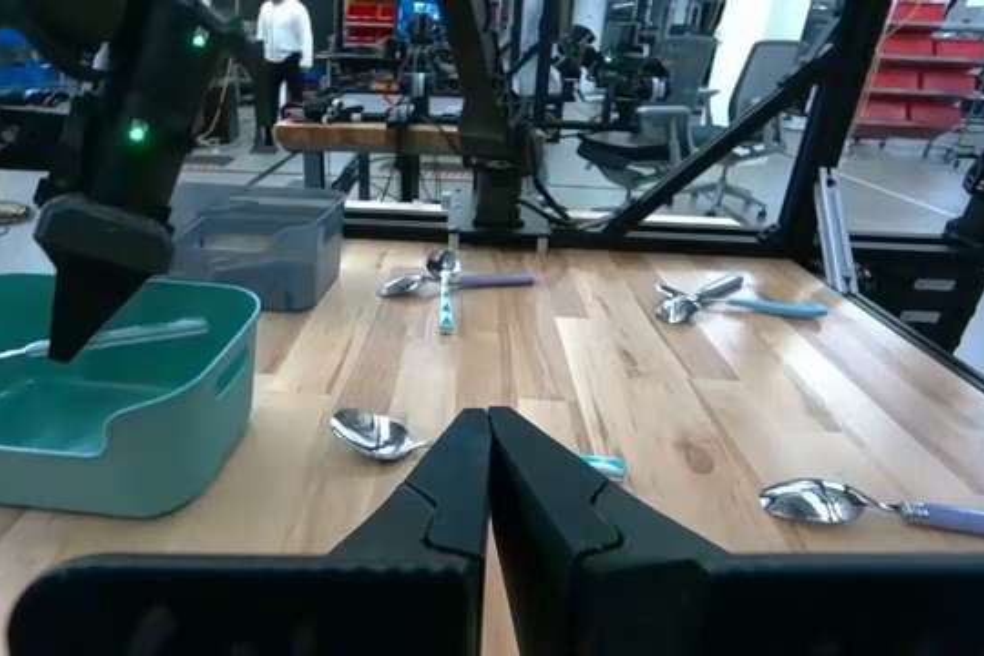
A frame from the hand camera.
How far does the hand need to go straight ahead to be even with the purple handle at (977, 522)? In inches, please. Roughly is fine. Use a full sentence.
The approach depth from the fingertips to the purple handle at (977, 522) is about 7 in.

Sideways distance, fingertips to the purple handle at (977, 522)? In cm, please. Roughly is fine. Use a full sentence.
The TCP must translate sideways to align with the purple handle at (977, 522), by 28 cm to the right.

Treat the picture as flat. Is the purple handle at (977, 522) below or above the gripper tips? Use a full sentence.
The purple handle at (977, 522) appears below the gripper tips in the picture.

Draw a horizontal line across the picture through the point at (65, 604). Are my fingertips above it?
Yes.

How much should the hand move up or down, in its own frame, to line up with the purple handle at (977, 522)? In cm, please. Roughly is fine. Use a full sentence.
In the gripper frame, the vertical correction needed to align with the purple handle at (977, 522) is 15 cm down.

